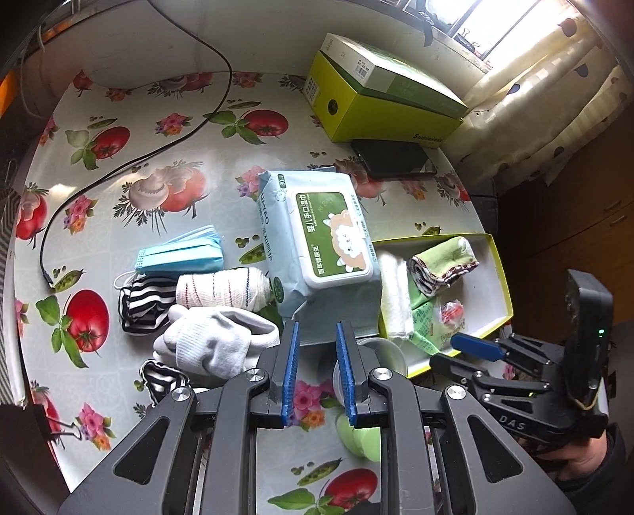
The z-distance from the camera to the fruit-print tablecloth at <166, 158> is 248 mm.
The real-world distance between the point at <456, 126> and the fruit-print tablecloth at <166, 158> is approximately 506 mm.
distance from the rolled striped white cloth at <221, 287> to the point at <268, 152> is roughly 201 mm
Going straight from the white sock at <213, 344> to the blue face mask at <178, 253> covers 92 mm.
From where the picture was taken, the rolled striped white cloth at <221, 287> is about 188 mm away.
